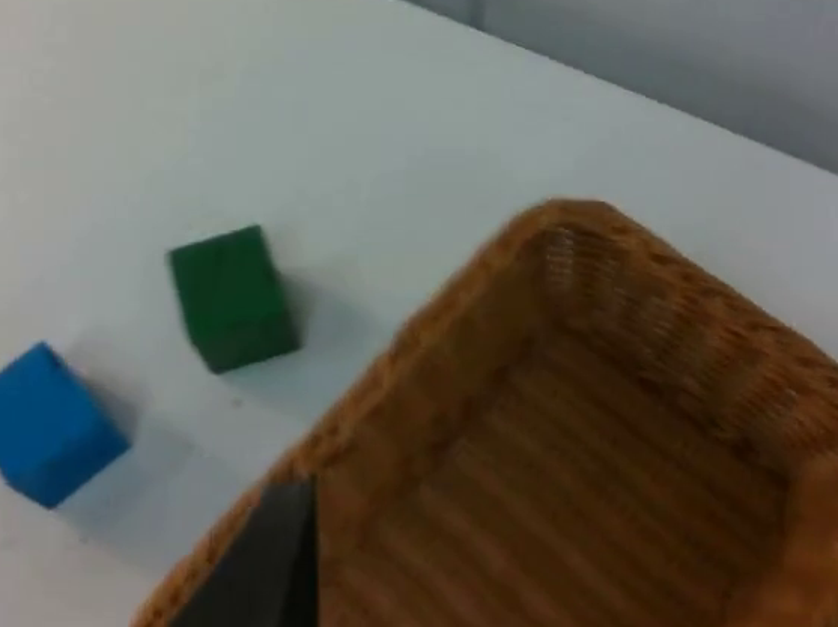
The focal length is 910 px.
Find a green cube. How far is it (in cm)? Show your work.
Pixel: (230, 295)
Edge pixels: (215, 238), (253, 363)
Span in pixels = sqrt((253 - 215)**2 + (363 - 238)**2) = 131 px
Actual span ~ 6.6 cm
Depth = focal length * actual span / span in pixels = 910 * 6.6 / 131 = 45.8 cm
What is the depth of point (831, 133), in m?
0.509
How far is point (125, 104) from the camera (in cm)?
54.7
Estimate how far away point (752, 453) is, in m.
0.415
